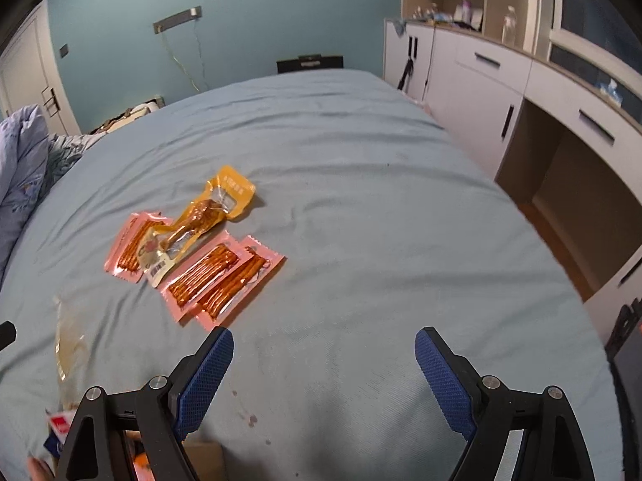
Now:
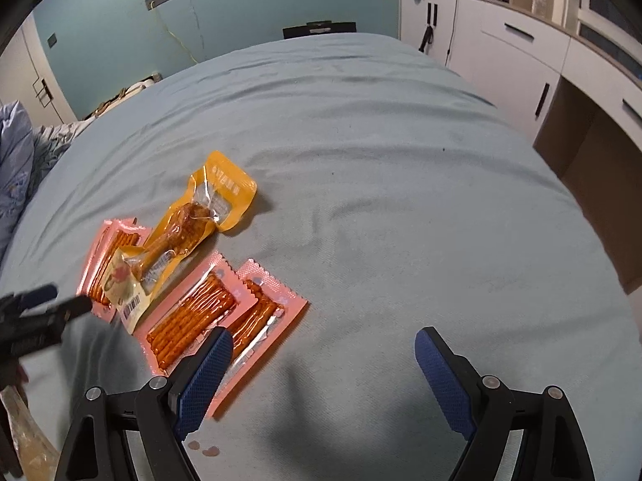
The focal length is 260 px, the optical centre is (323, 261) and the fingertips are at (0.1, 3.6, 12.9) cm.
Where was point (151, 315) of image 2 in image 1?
[174, 272]
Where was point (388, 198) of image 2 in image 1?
[342, 198]
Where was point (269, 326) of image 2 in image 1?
[260, 272]
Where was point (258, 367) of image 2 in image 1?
[252, 296]
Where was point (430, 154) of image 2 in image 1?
[377, 169]
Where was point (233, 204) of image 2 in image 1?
[237, 201]
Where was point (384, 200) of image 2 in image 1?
[339, 199]
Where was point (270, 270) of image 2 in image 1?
[262, 241]
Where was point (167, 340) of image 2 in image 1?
[186, 286]
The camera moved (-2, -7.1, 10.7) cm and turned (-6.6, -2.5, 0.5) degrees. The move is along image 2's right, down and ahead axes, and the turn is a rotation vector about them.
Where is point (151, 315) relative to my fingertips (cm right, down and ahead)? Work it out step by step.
In image 1: (174, 272)
Lens distortion: too large to triangulate
Depth by eye ≈ 19.7 cm
Right of the camera ≈ -15.8 cm
Down from the camera ≈ 4.9 cm
Offset = (right, down, depth) - fingertips = (-15.8, 4.9, 19.7) - (0.1, 3.6, 12.9) = (-15.9, 1.3, 6.8) cm
Would closing now pinch that exact spot? no
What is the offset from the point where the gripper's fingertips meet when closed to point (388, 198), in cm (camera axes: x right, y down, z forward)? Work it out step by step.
In image 1: (342, 198)
Lens distortion: small
Without the rotation = (342, 198) rotated by (6.6, 2.5, -0.5) degrees = (354, 165)
Disparity in x = 354 - 388 = -34 px
Pixels from centre = 354 - 323 = 31 px
Depth = (focal length · move right - pixels from centre · move ahead) / disparity = (260 · (-2) - 31 · 10.7) / (-34) = (-520 - 331.7) / (-34) = -851.7 / (-34) = 25.1 cm
Right of the camera ≈ 6.5 cm
Down from the camera ≈ -6.4 cm
Offset = (right, down, depth) - fingertips = (6.5, -6.4, 25.1) - (0.1, 3.6, 12.9) = (6.4, -10.0, 12.2) cm
Would closing now pinch that exact spot? no
